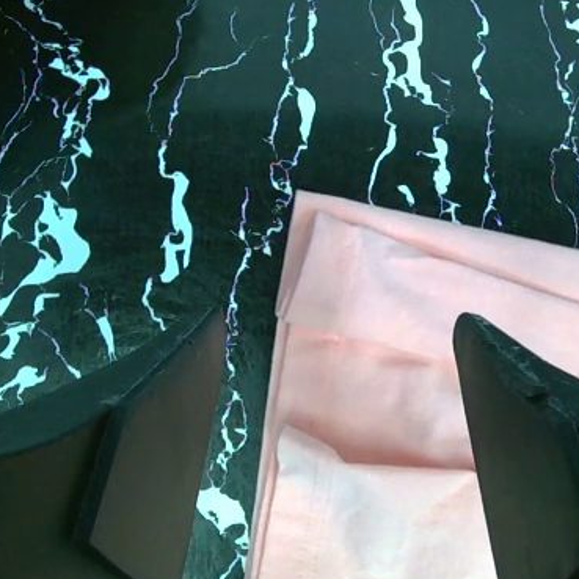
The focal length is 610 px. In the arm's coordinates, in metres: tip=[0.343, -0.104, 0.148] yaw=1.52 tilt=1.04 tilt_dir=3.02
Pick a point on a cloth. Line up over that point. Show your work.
Cloth: at (371, 534)
Where the gripper would land: (305, 343)
Gap right in the picture ~ 0.032 m
Gap up in the picture ~ -0.084 m
Picture right, in the arm's axes = (cos(yaw), sin(yaw)) = (cos(1.52), sin(1.52)) = (0.051, 0.999)
Picture up, in the arm's axes = (-sin(yaw), cos(yaw)) = (-0.999, 0.051)
Move = gap right * picture right + gap up * picture up = 0.032 * (0.051, 0.999) + (-0.084) * (-0.999, 0.051) = (0.086, 0.028) m
Target = tip + move = (0.343, -0.104) + (0.086, 0.028) = (0.429, -0.076) m
Distance to move = sqrt(0.086**2 + 0.028**2) = 0.090 m
Lined up before the move (within 0.02 m)? 0.090 >= 0.02, so no
